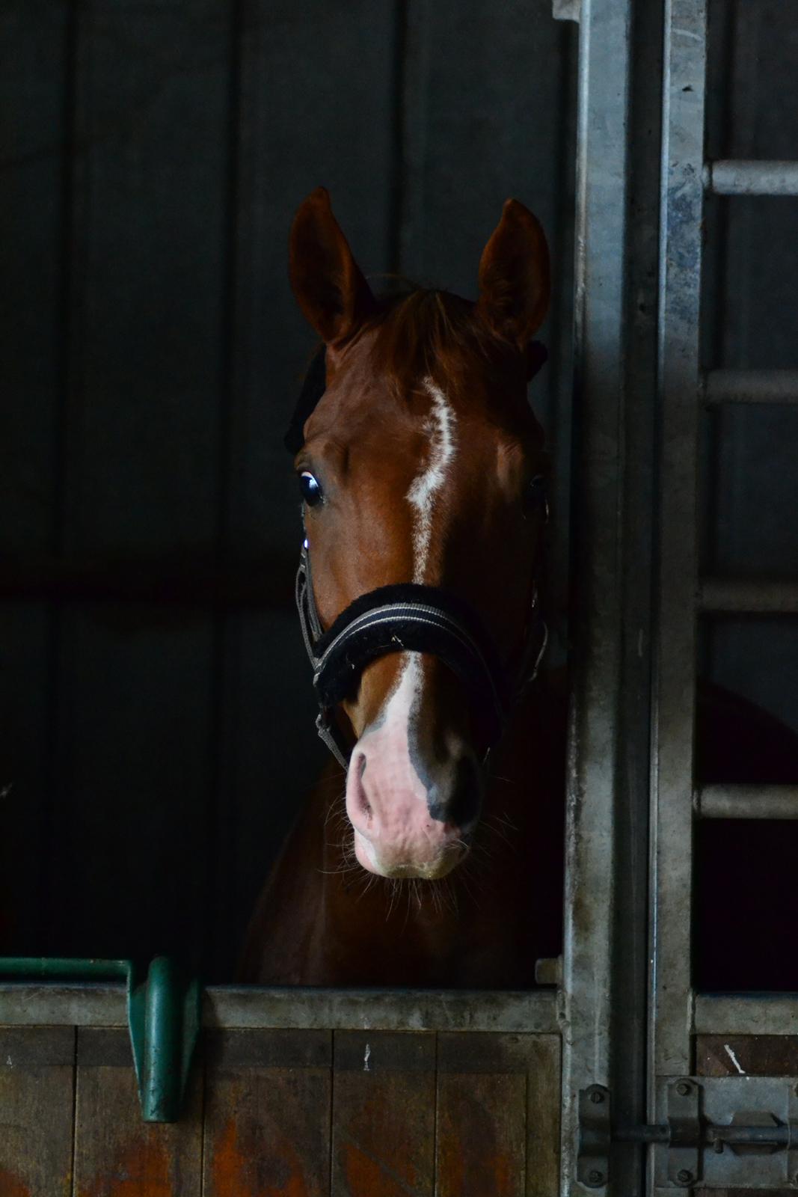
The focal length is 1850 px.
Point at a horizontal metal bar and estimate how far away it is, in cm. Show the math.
Pixel: (708, 1135)
Edge pixels: (612, 1135), (792, 1135)
Apparent size = 792 − 612 = 180 px
Real size ≈ 17.6 cm
Depth = focal length × real size ÷ apparent size = 1850 × 17.6 ÷ 180 = 180.9 cm
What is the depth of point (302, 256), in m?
2.02
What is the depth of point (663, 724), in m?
1.87
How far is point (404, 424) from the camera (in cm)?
188.6
